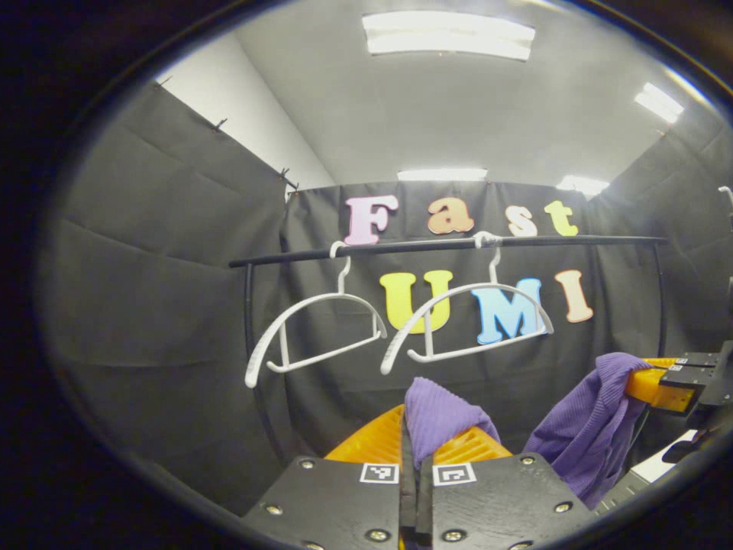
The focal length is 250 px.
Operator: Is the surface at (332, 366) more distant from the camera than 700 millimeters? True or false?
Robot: true
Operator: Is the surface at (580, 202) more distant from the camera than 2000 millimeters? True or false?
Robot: false
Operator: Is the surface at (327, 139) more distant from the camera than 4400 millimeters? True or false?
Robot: false
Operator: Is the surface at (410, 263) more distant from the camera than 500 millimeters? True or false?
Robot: true
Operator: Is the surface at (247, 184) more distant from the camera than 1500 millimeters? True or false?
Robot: false
